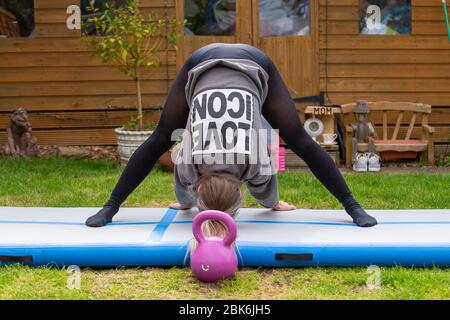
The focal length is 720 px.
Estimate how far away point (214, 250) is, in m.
3.201
